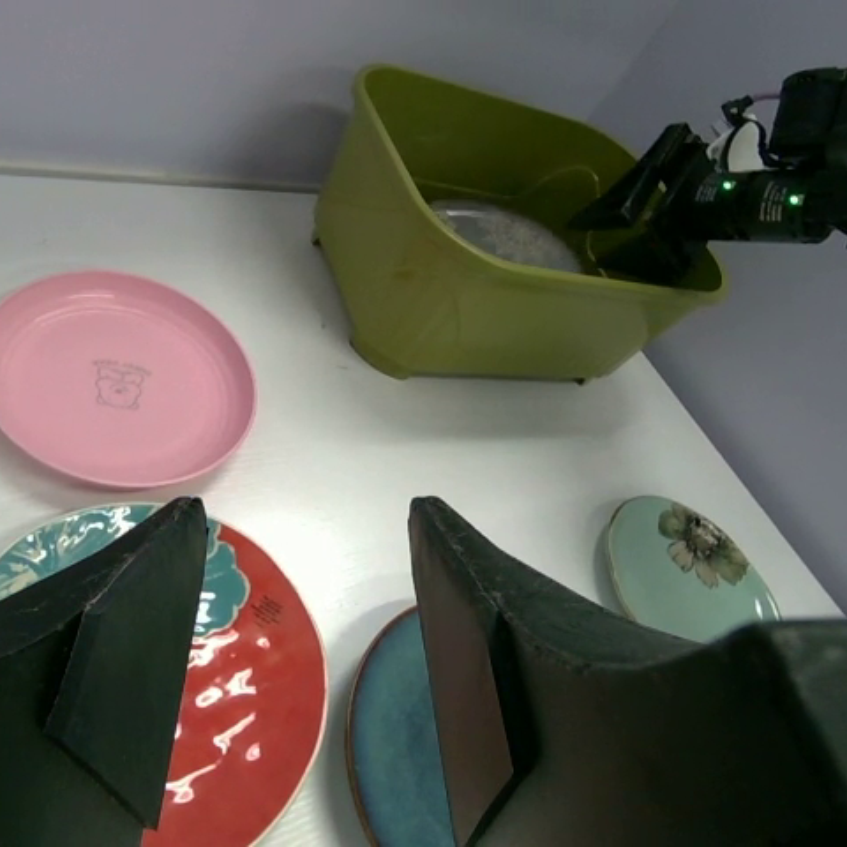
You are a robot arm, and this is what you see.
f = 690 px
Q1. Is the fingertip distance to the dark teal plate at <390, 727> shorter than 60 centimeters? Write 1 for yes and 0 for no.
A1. 1

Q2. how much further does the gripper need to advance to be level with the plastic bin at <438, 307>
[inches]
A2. The plastic bin at <438, 307> is 13.3 inches ahead.

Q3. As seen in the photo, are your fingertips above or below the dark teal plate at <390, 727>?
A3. In the photo, the fingertips are above the dark teal plate at <390, 727>.

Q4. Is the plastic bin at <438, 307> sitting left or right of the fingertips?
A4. I'd say right.

